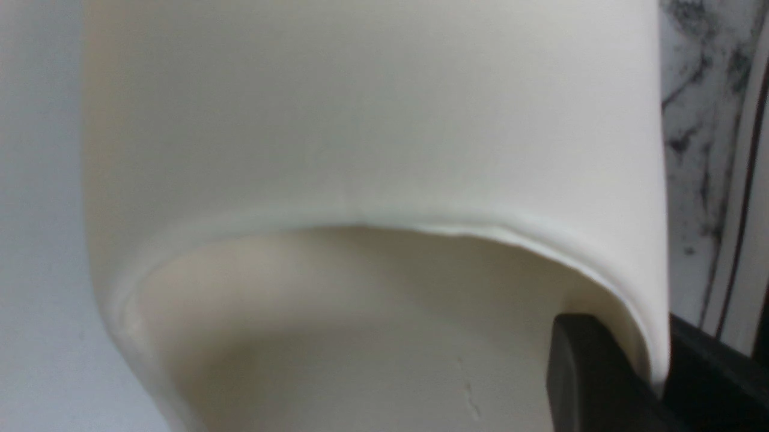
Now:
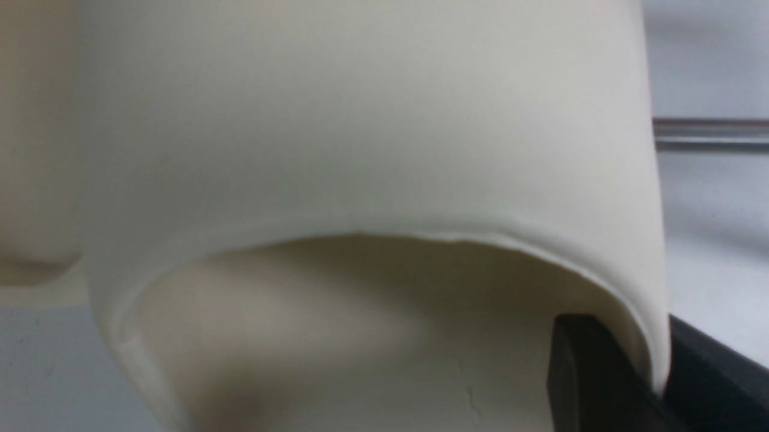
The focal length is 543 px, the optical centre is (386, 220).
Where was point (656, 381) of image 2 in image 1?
moved
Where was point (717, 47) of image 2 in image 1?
out of view
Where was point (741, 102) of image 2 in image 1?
out of view
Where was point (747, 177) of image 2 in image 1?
out of view
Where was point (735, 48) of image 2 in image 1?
out of view
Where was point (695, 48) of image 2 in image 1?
out of view
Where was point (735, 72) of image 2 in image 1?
out of view
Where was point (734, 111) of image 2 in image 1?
out of view
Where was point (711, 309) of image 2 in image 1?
out of view
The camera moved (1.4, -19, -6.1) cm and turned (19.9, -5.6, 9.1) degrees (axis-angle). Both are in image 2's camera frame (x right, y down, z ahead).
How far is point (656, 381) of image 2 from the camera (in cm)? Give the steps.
Match in image 1: it moved, so can't triangulate
Estimated depth ≈ 8.7 cm
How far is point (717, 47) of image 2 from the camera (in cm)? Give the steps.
Match in image 1: out of view, so can't triangulate
Estimated depth ≈ 23.0 cm
